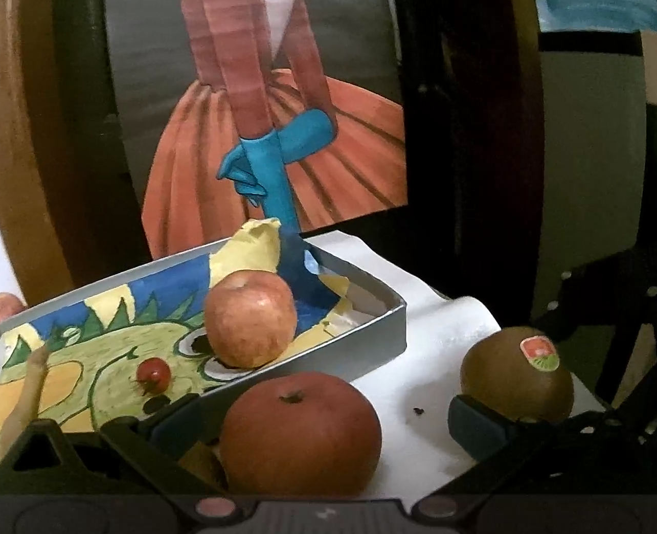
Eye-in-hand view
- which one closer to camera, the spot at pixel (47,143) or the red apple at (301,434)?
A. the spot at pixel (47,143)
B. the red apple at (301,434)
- B
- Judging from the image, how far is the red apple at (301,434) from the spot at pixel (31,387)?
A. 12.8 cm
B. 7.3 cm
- A
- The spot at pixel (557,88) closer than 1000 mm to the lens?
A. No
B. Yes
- B
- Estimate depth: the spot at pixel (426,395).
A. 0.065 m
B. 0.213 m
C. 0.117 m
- B
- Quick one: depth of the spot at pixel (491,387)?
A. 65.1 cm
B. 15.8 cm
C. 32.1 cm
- B
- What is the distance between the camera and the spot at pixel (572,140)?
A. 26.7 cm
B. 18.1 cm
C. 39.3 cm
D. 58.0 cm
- D
